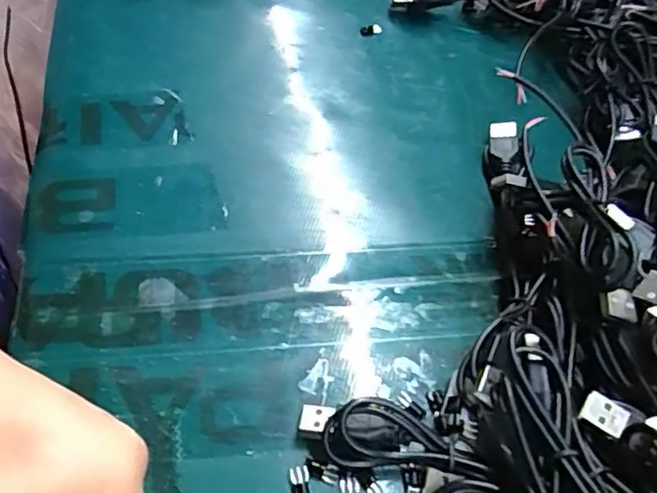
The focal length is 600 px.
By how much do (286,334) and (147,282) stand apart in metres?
0.063

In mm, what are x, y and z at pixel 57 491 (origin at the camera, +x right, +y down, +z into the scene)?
(-69, 62, 149)

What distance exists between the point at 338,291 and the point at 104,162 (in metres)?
0.131

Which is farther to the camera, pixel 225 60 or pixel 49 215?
pixel 225 60

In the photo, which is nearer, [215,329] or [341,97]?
[215,329]

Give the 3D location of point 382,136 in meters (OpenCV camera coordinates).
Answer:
(0.028, -0.059, 0.323)

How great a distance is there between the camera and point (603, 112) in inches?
13.60

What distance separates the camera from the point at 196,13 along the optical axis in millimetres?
363

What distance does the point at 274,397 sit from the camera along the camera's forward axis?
233mm

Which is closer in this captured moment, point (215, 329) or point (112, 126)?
point (215, 329)

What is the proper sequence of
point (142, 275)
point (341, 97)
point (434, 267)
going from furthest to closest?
point (341, 97) > point (434, 267) > point (142, 275)

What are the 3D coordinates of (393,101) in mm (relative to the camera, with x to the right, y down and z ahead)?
(36, -82, 338)

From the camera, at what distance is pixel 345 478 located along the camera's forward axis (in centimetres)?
22.1

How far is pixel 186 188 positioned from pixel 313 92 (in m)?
0.100

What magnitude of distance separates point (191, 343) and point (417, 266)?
0.105 meters

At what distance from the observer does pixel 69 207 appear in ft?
0.861

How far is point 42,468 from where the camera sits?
5.76 inches

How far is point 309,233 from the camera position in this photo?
0.916 ft

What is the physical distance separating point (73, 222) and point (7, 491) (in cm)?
14.5

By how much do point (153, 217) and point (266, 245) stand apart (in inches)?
2.14

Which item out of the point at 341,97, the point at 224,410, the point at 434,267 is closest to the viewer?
the point at 224,410

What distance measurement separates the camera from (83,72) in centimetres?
31.6

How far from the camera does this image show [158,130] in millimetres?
300
